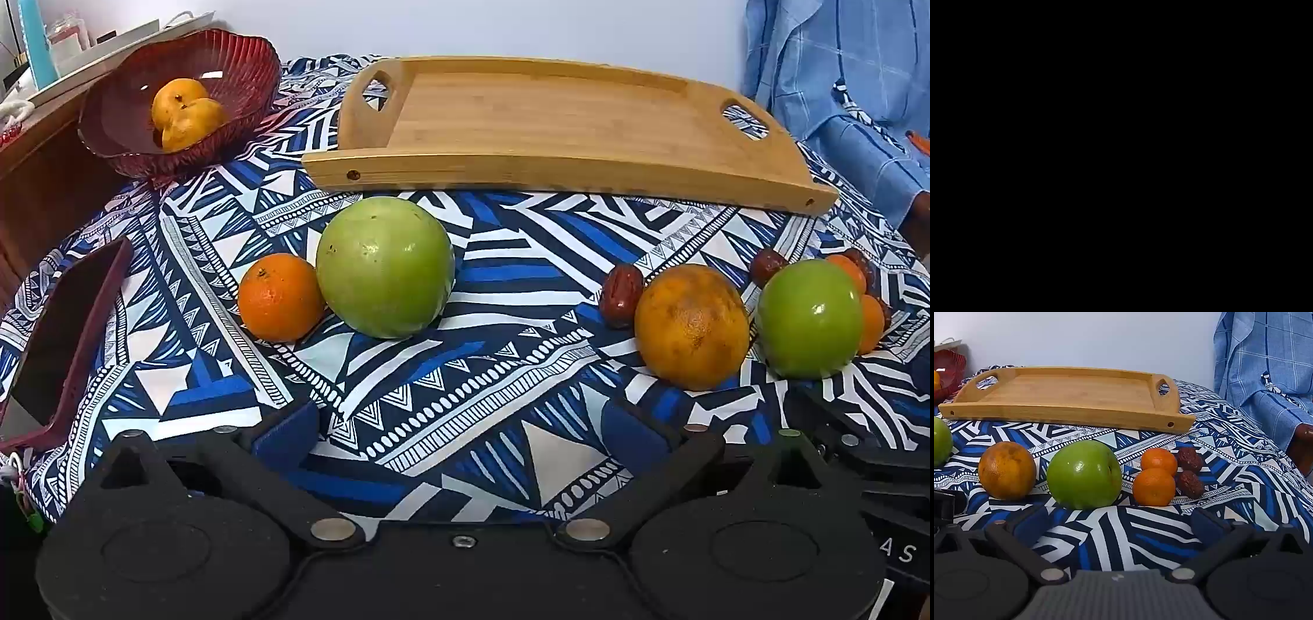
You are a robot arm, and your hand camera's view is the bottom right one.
The straight-line distance between the blue checked cloth at (x=1287, y=348) and the empty wooden tray at (x=1067, y=393) is seventy-one centimetres.
The distance between the lens and the spot at (x=1143, y=413) is twenty-seven centimetres.
Between the empty wooden tray at (x=1067, y=393) and the blue checked cloth at (x=1287, y=348), the one closer to the camera is the empty wooden tray.
Looking at the spot at (x=1230, y=474) and the spot at (x=1243, y=392), the one further back is the spot at (x=1243, y=392).
The z-distance from the camera to the spot at (x=1280, y=401) is forty-four centimetres.
From the viewpoint of this photo, the spot at (x=1081, y=538) is thirteen centimetres away.
The vector from the spot at (x=1087, y=426) to the spot at (x=1241, y=465) has a length of twenty centimetres.
The camera is separated from the spot at (x=1087, y=426) by twenty-eight centimetres.
